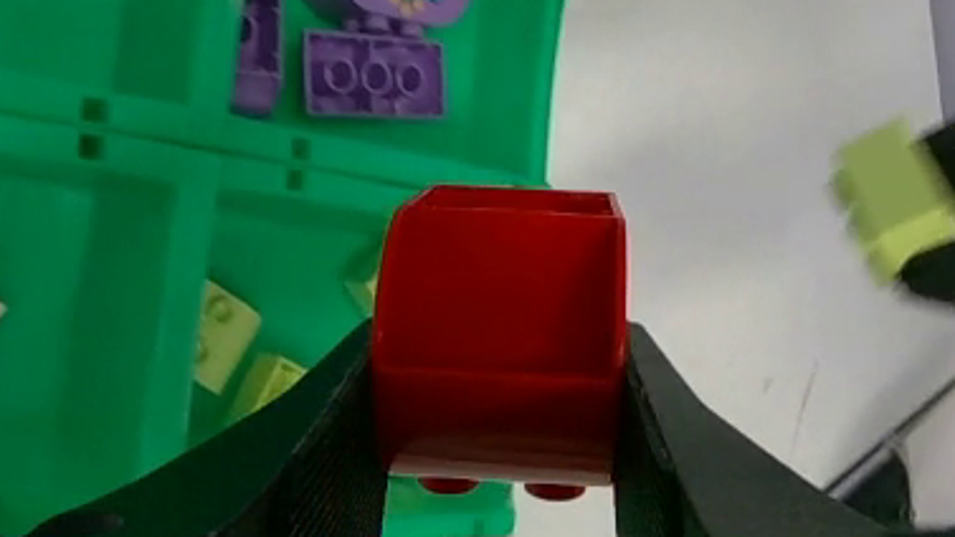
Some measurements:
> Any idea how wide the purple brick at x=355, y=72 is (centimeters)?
Around 3.2 centimeters.
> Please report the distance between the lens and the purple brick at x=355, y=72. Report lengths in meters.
Around 0.373 meters.
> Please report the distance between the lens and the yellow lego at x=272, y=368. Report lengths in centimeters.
Around 36.1 centimeters.
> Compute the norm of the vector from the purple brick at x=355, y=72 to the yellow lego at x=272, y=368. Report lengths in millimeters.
Around 114 millimeters.
